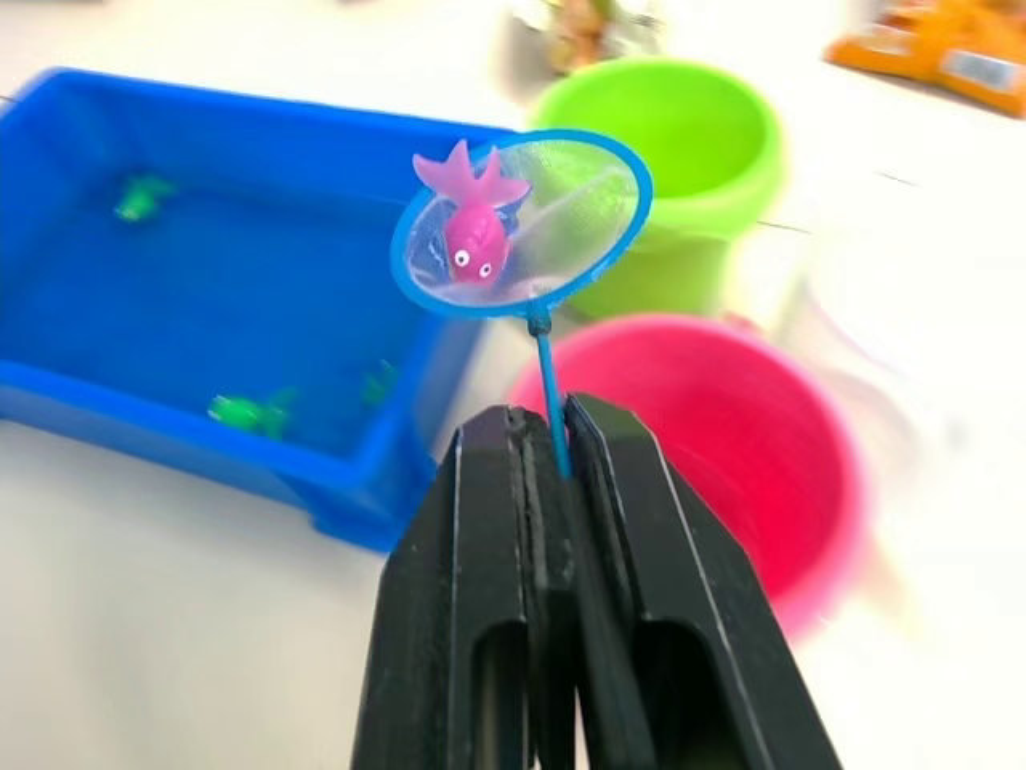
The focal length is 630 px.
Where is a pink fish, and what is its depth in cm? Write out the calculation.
Pixel: (475, 233)
Edge pixels: (447, 222), (526, 195)
Size in the image = √((526 - 447)² + (222 - 195)²) = 83 px
True size ≈ 2.3 cm
Depth = focal length × true size / size in the image = 630 × 2.3 / 83 = 17.5 cm
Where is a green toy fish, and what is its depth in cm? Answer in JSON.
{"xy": [145, 193], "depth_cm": 38.6}
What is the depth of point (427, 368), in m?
0.233
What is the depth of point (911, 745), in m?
0.223
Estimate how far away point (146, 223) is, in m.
0.380
